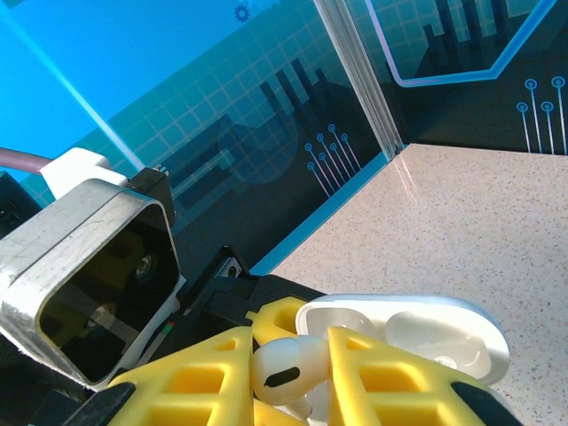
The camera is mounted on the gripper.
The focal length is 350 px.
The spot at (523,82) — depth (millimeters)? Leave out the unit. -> 535
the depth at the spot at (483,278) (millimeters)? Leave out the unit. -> 465
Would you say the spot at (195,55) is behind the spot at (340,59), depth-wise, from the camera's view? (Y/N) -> N
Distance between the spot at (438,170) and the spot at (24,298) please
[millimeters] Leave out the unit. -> 726
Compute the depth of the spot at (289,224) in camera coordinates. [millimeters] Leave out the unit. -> 814
